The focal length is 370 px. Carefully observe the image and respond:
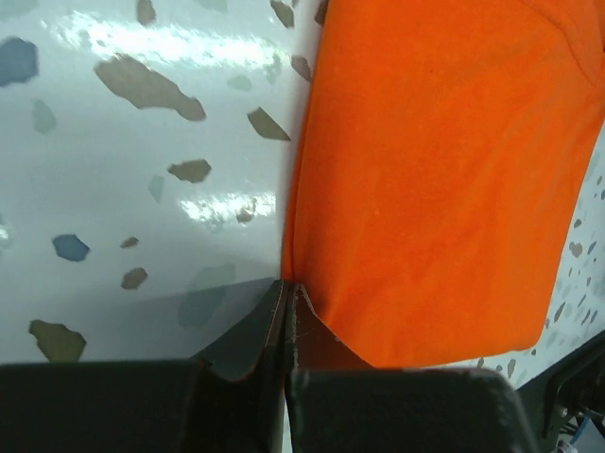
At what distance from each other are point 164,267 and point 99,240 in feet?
0.072

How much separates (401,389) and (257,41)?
0.119m

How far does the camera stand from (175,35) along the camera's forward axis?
10.7cm

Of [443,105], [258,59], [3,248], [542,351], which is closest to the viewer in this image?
[3,248]

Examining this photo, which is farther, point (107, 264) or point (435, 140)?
point (435, 140)

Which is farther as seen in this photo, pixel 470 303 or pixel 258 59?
pixel 470 303

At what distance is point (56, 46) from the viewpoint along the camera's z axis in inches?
3.67

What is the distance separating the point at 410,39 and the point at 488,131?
0.078m

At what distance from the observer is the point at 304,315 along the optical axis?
0.345ft

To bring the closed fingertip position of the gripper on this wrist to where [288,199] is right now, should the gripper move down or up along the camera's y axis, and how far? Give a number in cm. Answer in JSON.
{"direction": "up", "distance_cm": 3.6}

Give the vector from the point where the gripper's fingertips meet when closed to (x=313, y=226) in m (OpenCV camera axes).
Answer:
(0.010, -0.026, 0.001)

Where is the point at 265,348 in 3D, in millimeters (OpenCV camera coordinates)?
(-10, 27, 82)

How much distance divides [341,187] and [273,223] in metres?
0.031

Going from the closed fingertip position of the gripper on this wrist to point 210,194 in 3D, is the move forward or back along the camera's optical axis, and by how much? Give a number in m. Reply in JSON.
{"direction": "back", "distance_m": 0.023}

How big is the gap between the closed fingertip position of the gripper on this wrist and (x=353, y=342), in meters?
0.051

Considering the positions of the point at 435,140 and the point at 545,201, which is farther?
the point at 545,201

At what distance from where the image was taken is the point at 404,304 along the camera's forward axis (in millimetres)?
195

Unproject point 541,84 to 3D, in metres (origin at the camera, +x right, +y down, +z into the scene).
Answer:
(0.137, -0.085, 0.214)

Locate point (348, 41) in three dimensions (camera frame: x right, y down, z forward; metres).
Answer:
(0.014, -0.068, 0.133)

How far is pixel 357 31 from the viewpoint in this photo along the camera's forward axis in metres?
0.133

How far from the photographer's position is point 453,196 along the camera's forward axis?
0.194m

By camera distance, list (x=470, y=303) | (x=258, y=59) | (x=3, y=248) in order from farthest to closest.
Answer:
(x=470, y=303), (x=258, y=59), (x=3, y=248)

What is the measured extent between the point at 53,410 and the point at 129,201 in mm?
91

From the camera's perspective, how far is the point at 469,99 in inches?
7.20

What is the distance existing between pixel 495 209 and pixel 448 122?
73mm

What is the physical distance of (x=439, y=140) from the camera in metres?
0.177

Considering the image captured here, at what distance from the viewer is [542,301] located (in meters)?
0.284
